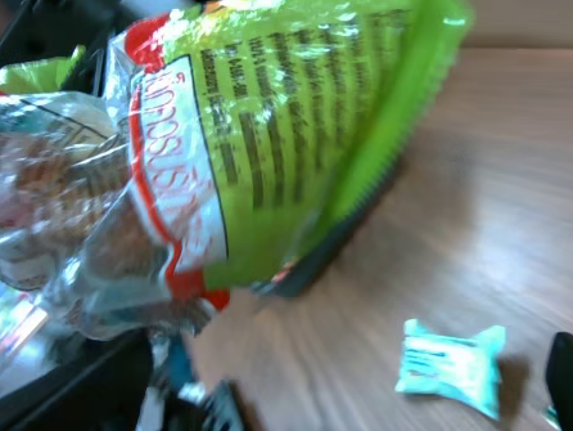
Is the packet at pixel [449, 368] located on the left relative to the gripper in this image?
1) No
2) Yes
1
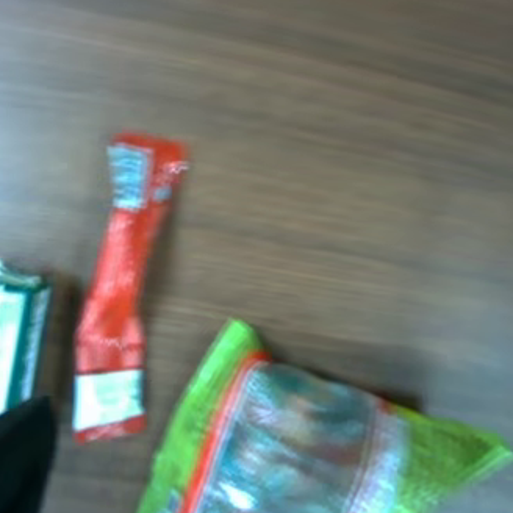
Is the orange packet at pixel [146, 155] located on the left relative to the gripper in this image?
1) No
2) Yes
2
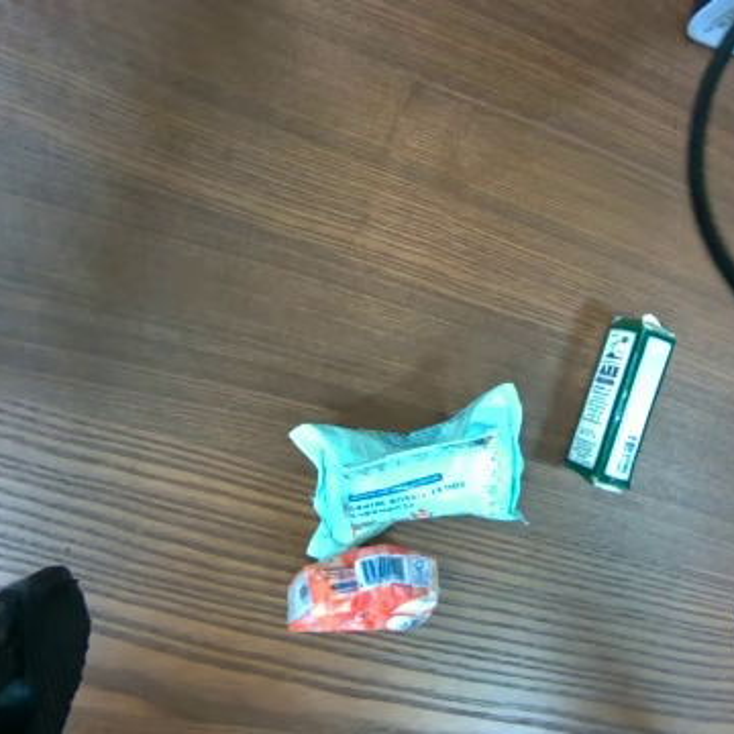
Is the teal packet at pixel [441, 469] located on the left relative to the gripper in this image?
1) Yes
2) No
2
